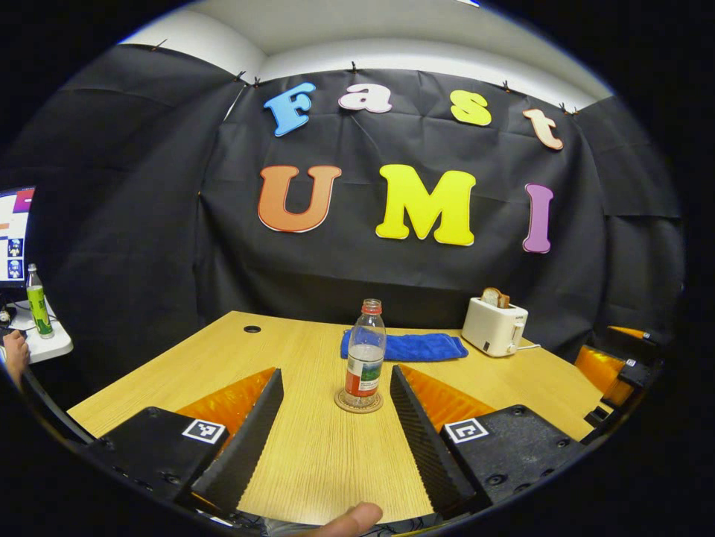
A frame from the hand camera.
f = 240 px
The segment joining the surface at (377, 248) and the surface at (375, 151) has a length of 0.388 metres.
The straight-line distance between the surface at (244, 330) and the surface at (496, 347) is 0.704 metres.
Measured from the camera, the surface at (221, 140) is 0.710 metres away.
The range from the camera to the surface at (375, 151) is 0.719 metres.
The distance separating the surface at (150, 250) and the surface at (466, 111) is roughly 1.310 metres.
